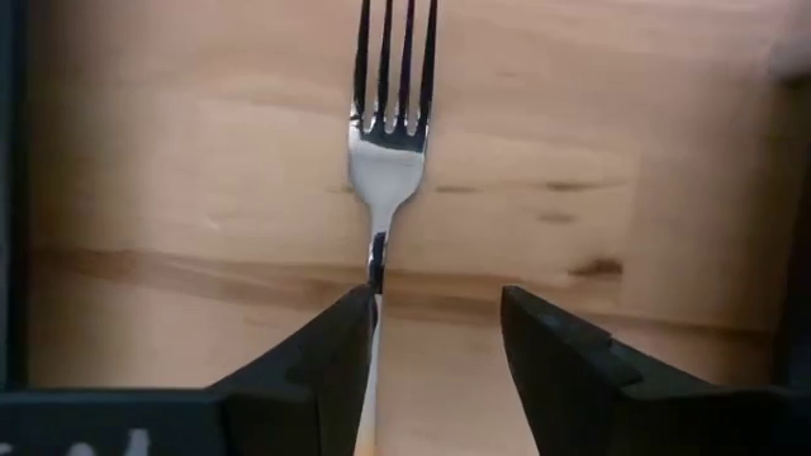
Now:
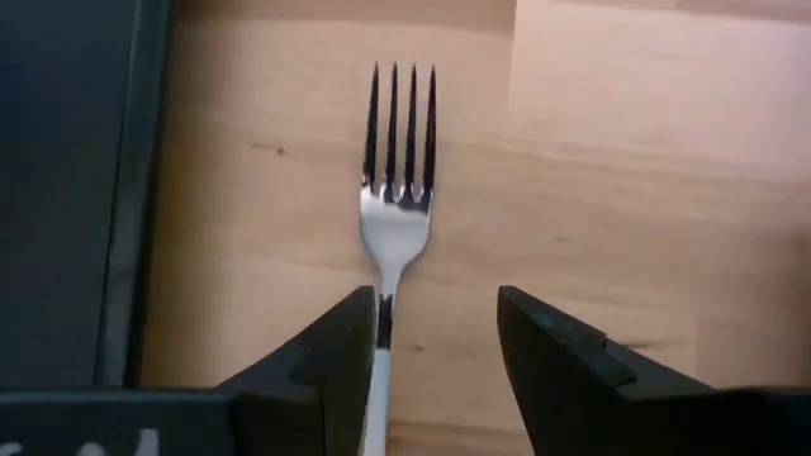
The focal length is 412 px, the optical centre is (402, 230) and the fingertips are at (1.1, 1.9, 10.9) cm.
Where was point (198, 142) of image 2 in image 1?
out of view
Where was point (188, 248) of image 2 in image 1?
[69, 87]
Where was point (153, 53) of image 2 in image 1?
out of view
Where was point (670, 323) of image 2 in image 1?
[611, 165]
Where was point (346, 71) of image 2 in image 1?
out of view
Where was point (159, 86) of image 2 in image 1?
out of view
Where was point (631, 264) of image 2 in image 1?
[574, 100]
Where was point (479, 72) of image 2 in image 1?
out of view
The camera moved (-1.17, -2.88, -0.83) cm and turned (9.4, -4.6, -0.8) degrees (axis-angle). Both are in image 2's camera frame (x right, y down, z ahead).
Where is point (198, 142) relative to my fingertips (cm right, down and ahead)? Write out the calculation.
Match in image 1: out of view, so can't triangulate
Depth ≈ 13.8 cm
Right of the camera = (x - centre x) * depth / focal length = (198 - 402) * 13.8 / 412 = -6.8 cm
Down from the camera = (y - centre y) * depth / focal length = (142 - 230) * 13.8 / 412 = -2.9 cm
From the fingertips = (right, down, depth) - fingertips = (-6.8, -2.9, 13.8) - (1.1, 1.9, 10.9) = (-7.9, -4.8, 2.9) cm
Would closing now pinch that exact spot? no
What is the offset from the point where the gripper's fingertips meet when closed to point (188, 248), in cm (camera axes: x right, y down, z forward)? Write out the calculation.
Match in image 1: (69, 87)
Lens distortion: small
Without the rotation = (69, 87) rotated by (-9.4, 4.6, 0.8) degrees = (134, 161)
Shift in y = 161 - 248 = -87 px
Pixels from centre = 161 - 230 = -69 px
Depth = (focal length * move down - pixels from centre * move ahead) / shift = (412 * (-2.88) - (-69) * (-0.83)) / (-87) = (-1186.56 - 57.27) / (-87) = -1243.83 / (-87) = 14.3 cm
Right of the camera = (x - centre x) * depth / focal length = (188 - 402) * 14.3 / 412 = -7.4 cm
Down from the camera = (y - centre y) * depth / focal length = (248 - 230) * 14.3 / 412 = 0.6 cm
From the fingertips = (right, down, depth) - fingertips = (-7.4, 0.6, 14.3) - (1.1, 1.9, 10.9) = (-8.5, -1.3, 3.4) cm
Would closing now pinch that exact spot? no
